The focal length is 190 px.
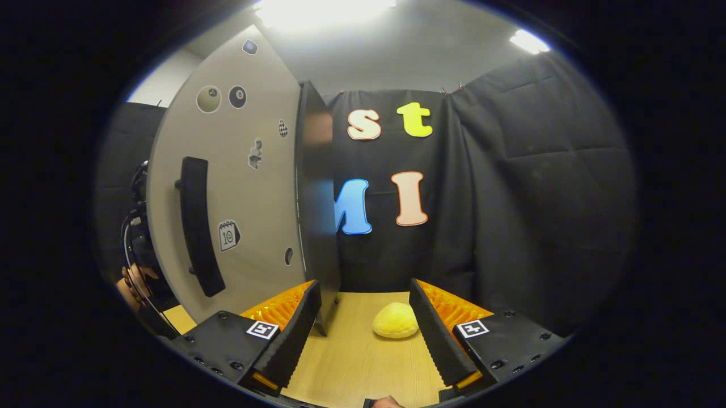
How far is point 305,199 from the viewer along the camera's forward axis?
1.401 ft

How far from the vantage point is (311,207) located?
1.519 ft

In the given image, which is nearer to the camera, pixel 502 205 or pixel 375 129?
pixel 502 205

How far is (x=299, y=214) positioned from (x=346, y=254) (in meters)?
0.561

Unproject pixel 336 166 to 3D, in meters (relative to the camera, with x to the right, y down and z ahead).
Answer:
(-0.147, -0.247, 0.921)

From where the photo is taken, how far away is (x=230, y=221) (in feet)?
0.674

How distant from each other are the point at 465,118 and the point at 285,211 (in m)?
1.001

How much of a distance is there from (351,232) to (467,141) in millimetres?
801

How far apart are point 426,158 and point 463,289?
797 millimetres

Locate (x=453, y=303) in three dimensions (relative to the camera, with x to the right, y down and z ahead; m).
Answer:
(0.058, 0.070, 0.093)

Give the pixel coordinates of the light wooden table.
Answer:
(363, 362)

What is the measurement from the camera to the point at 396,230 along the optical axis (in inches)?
34.77

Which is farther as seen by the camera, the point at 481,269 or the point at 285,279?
the point at 481,269

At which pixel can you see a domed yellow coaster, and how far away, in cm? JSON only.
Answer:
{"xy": [395, 321], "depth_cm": 42.5}

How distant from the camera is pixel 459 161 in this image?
0.805 m

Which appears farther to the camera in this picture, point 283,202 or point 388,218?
point 388,218

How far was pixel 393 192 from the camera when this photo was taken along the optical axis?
0.886 meters

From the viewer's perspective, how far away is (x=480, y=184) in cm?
71.7

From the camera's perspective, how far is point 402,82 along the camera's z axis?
1.007 meters
